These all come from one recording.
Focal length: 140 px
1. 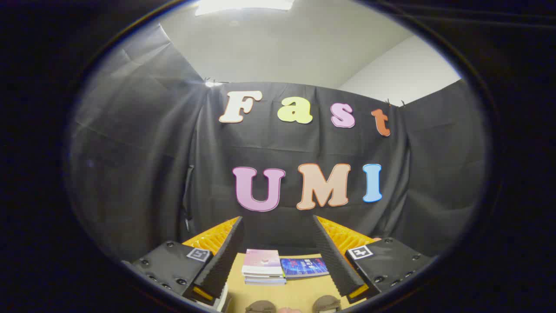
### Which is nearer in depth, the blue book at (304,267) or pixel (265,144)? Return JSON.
{"answer": "blue book at (304,267)"}

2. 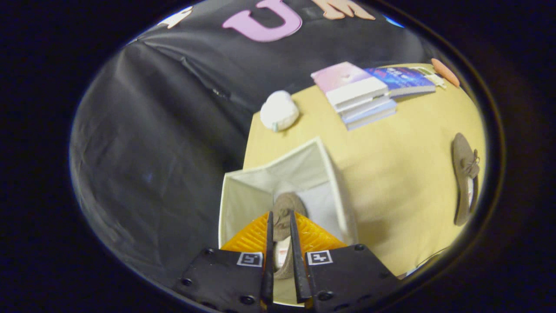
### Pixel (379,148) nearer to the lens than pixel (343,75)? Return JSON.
{"answer": true}

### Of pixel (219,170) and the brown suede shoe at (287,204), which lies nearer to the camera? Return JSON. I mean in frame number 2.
{"answer": "brown suede shoe at (287,204)"}

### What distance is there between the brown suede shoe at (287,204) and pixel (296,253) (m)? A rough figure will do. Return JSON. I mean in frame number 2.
{"answer_m": 0.25}

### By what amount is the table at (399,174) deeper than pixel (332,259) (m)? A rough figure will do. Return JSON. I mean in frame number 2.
{"answer_m": 0.17}

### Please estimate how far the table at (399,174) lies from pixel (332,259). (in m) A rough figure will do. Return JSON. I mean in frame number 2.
{"answer_m": 0.29}

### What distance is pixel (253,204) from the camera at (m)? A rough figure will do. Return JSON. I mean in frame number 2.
{"answer_m": 0.30}

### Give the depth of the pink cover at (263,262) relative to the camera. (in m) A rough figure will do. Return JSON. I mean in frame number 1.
{"answer_m": 0.49}

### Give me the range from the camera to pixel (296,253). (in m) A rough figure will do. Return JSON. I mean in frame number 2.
{"answer_m": 0.07}

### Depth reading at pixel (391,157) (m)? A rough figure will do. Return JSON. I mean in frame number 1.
{"answer_m": 0.93}

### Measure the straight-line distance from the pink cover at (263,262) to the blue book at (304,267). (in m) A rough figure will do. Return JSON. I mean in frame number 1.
{"answer_m": 0.20}

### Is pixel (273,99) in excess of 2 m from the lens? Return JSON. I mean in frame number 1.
{"answer": false}

